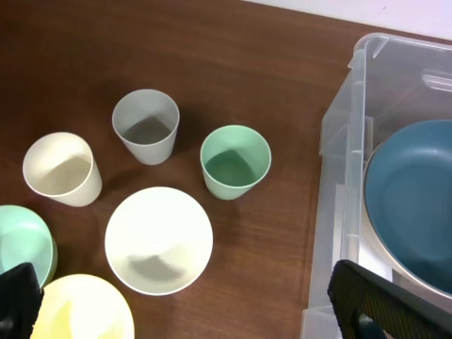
Q: If this photo were flipped top-to-bottom, would the white cup at (x=60, y=170) appear to the right or left of the green cup at (x=236, y=151)?
A: left
Q: To tow the white cup at (x=60, y=170) toward the nearer side edge of the picture, do you pull it left?
A: yes
Q: Would swinging the camera right bring the blue bowl at (x=427, y=179) closer to the middle of the image?
A: yes
Q: To slide the yellow bowl at (x=84, y=312) away from the centre of the photo, which side of it should you push on, left or right?
A: right
